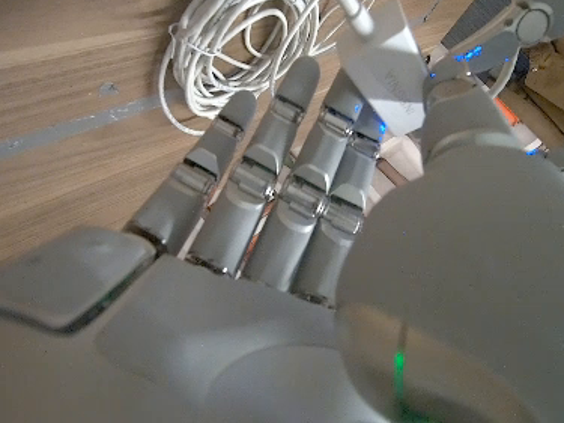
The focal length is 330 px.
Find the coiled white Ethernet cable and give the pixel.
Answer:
(245,29)

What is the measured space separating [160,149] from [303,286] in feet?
1.144

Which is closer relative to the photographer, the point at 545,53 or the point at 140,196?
the point at 140,196

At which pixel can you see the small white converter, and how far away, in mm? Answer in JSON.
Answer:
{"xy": [388, 68], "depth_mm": 110}

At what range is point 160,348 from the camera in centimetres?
6.0

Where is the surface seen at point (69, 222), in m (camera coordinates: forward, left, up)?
(0.404, 0.255, -0.011)

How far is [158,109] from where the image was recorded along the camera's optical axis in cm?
35.0

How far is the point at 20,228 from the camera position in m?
0.355

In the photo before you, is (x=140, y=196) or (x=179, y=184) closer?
(x=179, y=184)

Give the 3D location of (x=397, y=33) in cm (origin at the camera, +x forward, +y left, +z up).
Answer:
(10.1, -3.6, 5.1)

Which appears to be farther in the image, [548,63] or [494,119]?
[548,63]

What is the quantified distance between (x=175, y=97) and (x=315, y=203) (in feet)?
0.919

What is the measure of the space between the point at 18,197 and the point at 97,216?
0.376 ft

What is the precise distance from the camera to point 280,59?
1.174 ft

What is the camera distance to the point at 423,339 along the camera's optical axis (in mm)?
49

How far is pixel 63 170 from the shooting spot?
33.1cm

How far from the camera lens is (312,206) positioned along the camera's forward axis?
116 mm

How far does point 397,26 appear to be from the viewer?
0.333 feet

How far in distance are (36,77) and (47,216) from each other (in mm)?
178
